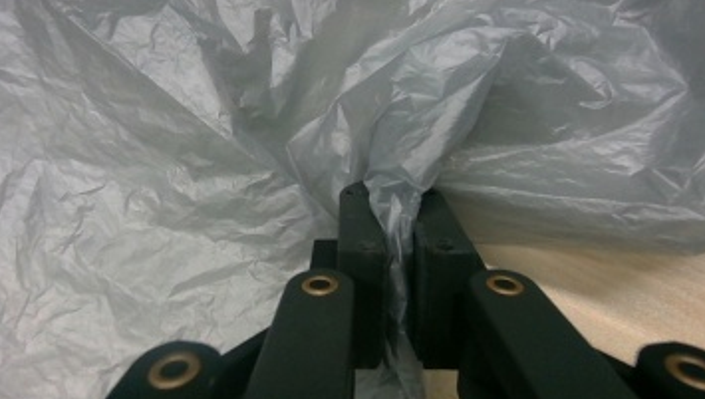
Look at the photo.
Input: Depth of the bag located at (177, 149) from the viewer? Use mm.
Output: Looks like 162 mm.
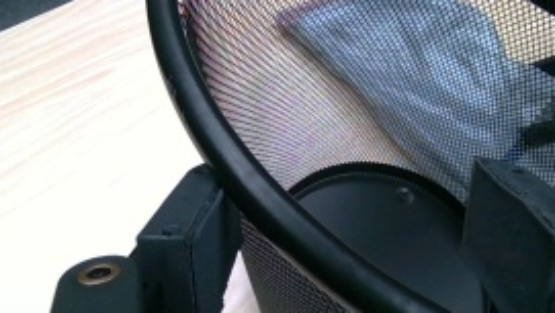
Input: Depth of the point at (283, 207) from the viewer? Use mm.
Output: Looks like 82 mm.
